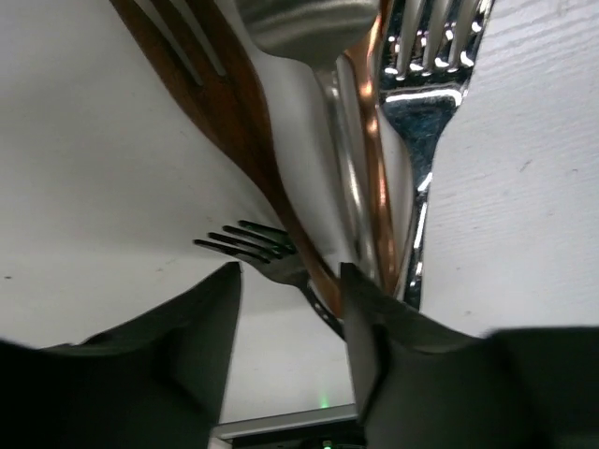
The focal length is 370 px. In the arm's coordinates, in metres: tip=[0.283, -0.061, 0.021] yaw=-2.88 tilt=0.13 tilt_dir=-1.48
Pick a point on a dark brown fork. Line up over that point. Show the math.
Dark brown fork: pixel (227, 108)
Where the gripper would land: (287, 262)
Gap right in the picture ≈ -0.014 m
Gap up in the picture ≈ 0.070 m
Picture right, in the arm's axes = (cos(yaw), sin(yaw)) = (cos(-2.88), sin(-2.88)) = (-0.966, -0.259)
Picture up, in the arm's axes = (-sin(yaw), cos(yaw)) = (0.259, -0.966)
Move = gap right * picture right + gap up * picture up = -0.014 * (-0.966, -0.259) + 0.070 * (0.259, -0.966) = (0.032, -0.064) m
New position = tip + move = (0.283, -0.061) + (0.032, -0.064) = (0.315, -0.125) m
Distance to move = sqrt(0.032^2 + (-0.064)^2) = 0.072 m
Lined up to begin with (within 0.02 m)? 0.072 >= 0.02, so no
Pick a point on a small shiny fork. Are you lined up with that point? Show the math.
Small shiny fork: pixel (425, 74)
Where the gripper would land: (287, 262)
Gap right in the picture ≈ 0.039 m
Gap up in the picture ≈ 0.077 m
Picture right, in the arm's axes = (cos(yaw), sin(yaw)) = (cos(-2.88), sin(-2.88)) = (-0.966, -0.259)
Picture up, in the arm's axes = (-sin(yaw), cos(yaw)) = (0.259, -0.966)
Move = gap right * picture right + gap up * picture up = 0.039 * (-0.966, -0.259) + 0.077 * (0.259, -0.966) = (-0.018, -0.084) m
New position = tip + move = (0.283, -0.061) + (-0.018, -0.084) = (0.265, -0.145) m
Distance to move = sqrt((-0.018)^2 + (-0.084)^2) = 0.086 m
Lined up (within 0.02 m)? 0.086 >= 0.02, so no
